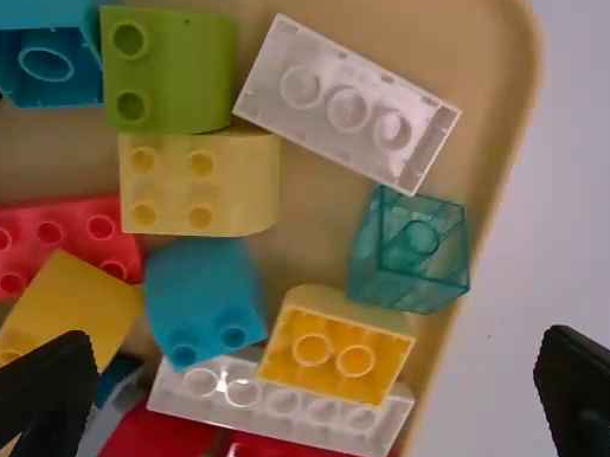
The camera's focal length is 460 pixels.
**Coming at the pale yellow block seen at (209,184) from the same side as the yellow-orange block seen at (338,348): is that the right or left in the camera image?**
right

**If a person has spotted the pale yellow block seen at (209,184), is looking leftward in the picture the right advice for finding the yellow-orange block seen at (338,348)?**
no

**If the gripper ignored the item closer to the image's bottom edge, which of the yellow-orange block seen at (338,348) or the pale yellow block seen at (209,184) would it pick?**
the pale yellow block

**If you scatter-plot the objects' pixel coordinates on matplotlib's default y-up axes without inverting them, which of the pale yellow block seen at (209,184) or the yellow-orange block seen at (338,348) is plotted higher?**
the yellow-orange block

